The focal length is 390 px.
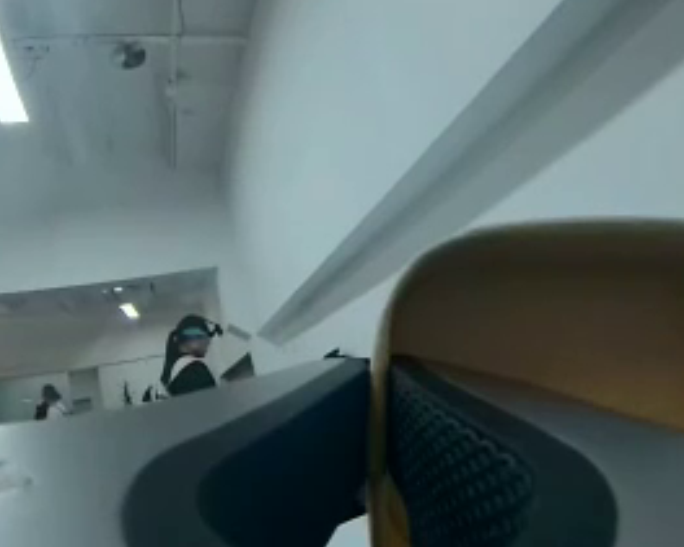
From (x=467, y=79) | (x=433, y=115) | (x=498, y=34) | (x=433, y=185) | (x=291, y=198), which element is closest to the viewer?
(x=498, y=34)

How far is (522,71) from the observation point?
62.1 cm

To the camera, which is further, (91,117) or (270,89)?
(91,117)

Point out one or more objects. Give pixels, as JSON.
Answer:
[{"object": "container", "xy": [643, 322]}]

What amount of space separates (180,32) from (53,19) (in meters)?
0.94

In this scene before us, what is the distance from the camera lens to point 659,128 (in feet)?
1.65

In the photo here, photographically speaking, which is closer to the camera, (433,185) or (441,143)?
(441,143)

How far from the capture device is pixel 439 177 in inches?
41.83

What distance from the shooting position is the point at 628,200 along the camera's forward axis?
0.60 m

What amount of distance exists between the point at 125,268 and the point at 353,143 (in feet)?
9.49

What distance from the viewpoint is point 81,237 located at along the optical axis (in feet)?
10.47

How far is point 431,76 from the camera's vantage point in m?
0.78

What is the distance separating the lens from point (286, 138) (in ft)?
5.83

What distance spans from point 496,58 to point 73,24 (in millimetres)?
2802

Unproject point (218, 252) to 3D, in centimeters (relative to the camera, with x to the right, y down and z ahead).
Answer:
(-114.6, -16.8, 363.6)

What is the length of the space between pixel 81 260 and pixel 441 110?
11.274 ft

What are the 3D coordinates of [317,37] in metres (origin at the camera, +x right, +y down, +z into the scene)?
(-0.109, -0.860, 1.272)

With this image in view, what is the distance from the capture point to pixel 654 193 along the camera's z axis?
54.8cm
